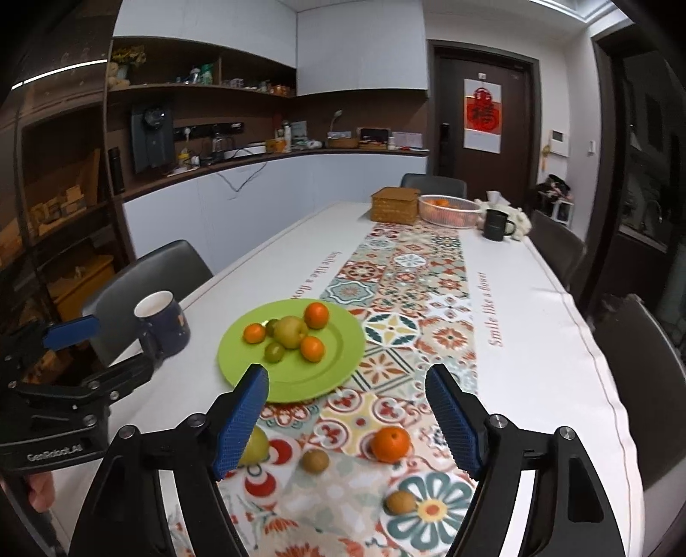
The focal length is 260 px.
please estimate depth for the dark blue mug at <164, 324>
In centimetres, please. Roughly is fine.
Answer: about 34 centimetres
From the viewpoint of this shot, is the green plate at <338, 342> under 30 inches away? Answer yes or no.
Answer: yes
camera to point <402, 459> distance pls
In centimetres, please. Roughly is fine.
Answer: about 24 centimetres
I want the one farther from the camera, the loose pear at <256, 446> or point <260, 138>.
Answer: point <260, 138>
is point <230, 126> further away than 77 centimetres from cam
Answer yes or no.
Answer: yes
